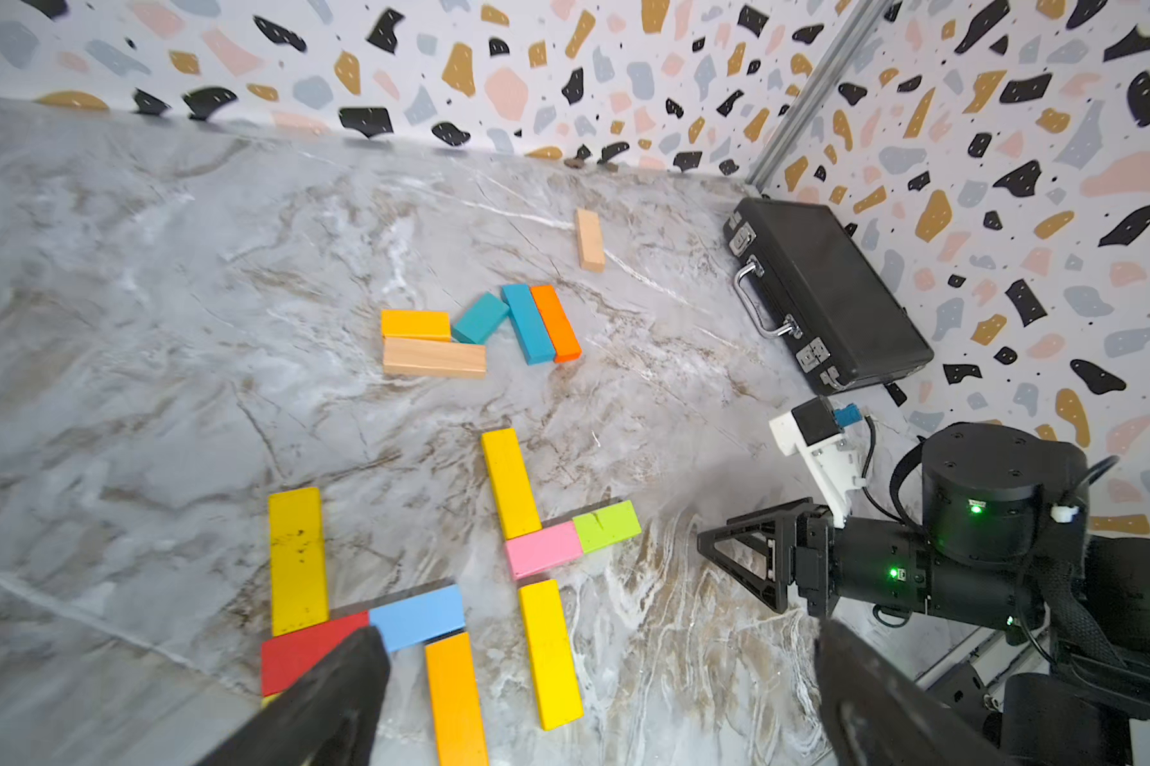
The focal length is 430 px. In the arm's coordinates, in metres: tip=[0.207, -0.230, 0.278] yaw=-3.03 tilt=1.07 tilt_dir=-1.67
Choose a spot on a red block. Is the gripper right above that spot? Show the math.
Red block: at (291, 653)
Where the gripper would land: (465, 678)
Error right in the image ≈ -0.108 m
Error up in the image ≈ 0.012 m
Image right, in the arm's axes = (cos(yaw), sin(yaw)) = (cos(-3.03), sin(-3.03)) = (-0.994, -0.111)
Image up, in the arm's axes = (-sin(yaw), cos(yaw)) = (0.111, -0.994)
Move = error right · image right + error up · image up = -0.108 · (-0.994, -0.111) + 0.012 · (0.111, -0.994) = (0.109, 0.000) m
Target = tip + move = (0.207, -0.230) + (0.109, 0.000) = (0.316, -0.230) m
Length of the move = √(0.109² + 0.000²) = 0.109 m
Lined up (within 0.02 m)? 0.109 ≥ 0.02, so no
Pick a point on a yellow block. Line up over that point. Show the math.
Yellow block: at (552, 666)
Where the gripper would land: (465, 678)
Error right in the image ≈ 0.060 m
Error up in the image ≈ 0.006 m
Image right, in the arm's axes = (cos(yaw), sin(yaw)) = (cos(-3.03), sin(-3.03)) = (-0.994, -0.111)
Image up, in the arm's axes = (-sin(yaw), cos(yaw)) = (0.111, -0.994)
Move = error right · image right + error up · image up = 0.060 · (-0.994, -0.111) + 0.006 · (0.111, -0.994) = (-0.059, -0.013) m
Target = tip + move = (0.207, -0.230) + (-0.059, -0.013) = (0.148, -0.243) m
Length of the move = √((-0.059)² + (-0.013)²) = 0.060 m
Lined up before the move (within 0.02 m)? 0.060 ≥ 0.02, so no
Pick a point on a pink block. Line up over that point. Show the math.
Pink block: at (544, 549)
Where the gripper would land: (465, 678)
Error right in the image ≈ 0.049 m
Error up in the image ≈ 0.084 m
Image right, in the arm's axes = (cos(yaw), sin(yaw)) = (cos(-3.03), sin(-3.03)) = (-0.994, -0.111)
Image up, in the arm's axes = (-sin(yaw), cos(yaw)) = (0.111, -0.994)
Move = error right · image right + error up · image up = 0.049 · (-0.994, -0.111) + 0.084 · (0.111, -0.994) = (-0.039, -0.089) m
Target = tip + move = (0.207, -0.230) + (-0.039, -0.089) = (0.168, -0.319) m
Length of the move = √((-0.039)² + (-0.089)²) = 0.097 m
Lined up before the move (within 0.02 m)? 0.097 ≥ 0.02, so no
